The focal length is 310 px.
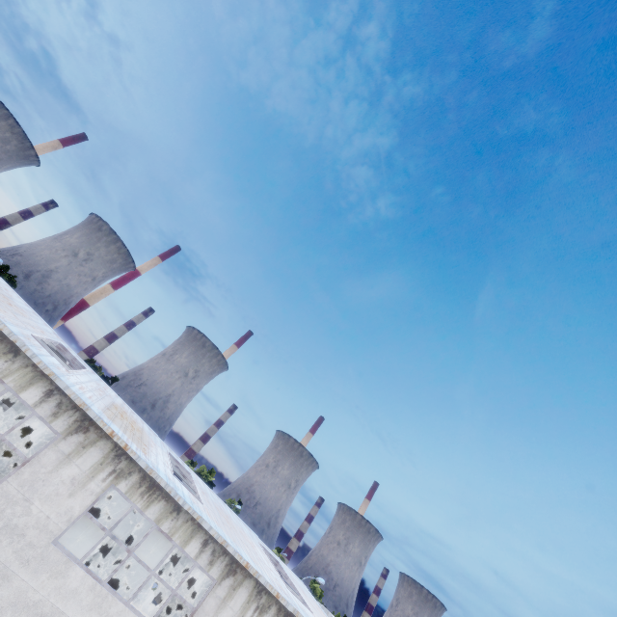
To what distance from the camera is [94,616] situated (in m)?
9.92

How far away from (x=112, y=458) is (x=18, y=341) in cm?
505

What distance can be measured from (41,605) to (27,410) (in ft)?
57.4

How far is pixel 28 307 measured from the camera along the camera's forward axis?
1661cm

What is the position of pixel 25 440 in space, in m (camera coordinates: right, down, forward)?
(-19.98, 9.29, 21.78)

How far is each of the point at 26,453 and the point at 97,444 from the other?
17147 mm

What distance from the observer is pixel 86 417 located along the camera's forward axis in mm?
10953

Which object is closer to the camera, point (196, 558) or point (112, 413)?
point (196, 558)

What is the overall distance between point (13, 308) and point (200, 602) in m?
14.0

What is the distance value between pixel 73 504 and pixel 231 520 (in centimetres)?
921

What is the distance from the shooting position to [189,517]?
39.0 ft

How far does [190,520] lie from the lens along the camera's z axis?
11875 mm

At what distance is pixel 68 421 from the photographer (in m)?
10.7

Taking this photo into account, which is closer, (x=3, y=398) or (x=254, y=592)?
(x=254, y=592)

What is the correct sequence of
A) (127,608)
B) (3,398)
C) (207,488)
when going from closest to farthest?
(127,608)
(207,488)
(3,398)

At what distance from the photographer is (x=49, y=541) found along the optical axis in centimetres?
978

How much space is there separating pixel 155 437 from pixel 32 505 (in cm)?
806

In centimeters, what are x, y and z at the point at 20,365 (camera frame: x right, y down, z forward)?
(-968, 193, 1038)

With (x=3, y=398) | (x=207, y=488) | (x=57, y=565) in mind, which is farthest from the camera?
(x=3, y=398)

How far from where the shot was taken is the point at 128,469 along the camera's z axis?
11.2 metres

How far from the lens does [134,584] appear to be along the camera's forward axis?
22.8 meters

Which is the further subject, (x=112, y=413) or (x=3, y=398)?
(x=3, y=398)

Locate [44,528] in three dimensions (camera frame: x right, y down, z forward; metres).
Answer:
(-8.37, 6.99, 9.79)
